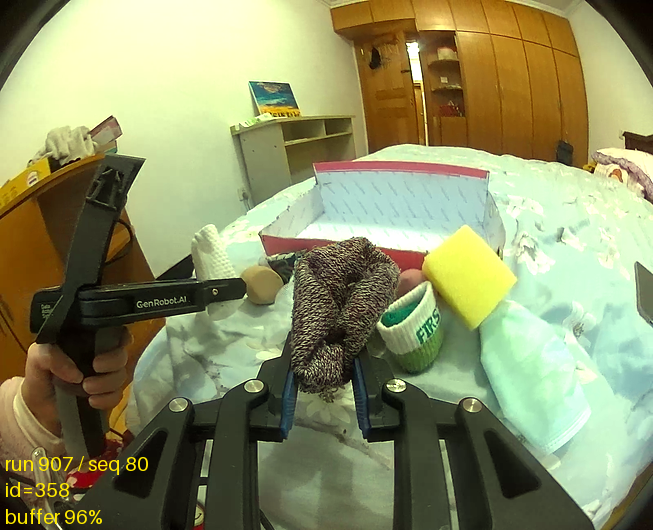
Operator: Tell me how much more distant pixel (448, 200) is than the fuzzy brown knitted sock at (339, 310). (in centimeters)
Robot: 21.3 centimetres
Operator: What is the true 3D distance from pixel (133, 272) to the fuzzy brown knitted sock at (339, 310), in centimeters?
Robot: 127.9 centimetres
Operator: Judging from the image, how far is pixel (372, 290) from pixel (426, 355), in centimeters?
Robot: 9.2 centimetres
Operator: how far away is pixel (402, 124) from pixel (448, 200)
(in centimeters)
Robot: 316.3 centimetres
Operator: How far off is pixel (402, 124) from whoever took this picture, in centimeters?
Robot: 276.5 centimetres
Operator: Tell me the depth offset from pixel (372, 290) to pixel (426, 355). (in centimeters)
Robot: 5.6 centimetres
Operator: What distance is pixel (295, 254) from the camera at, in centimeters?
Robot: 27.0 centimetres
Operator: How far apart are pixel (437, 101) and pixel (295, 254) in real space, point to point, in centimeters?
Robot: 342.2 centimetres
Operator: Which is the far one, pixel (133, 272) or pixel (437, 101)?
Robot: pixel (437, 101)
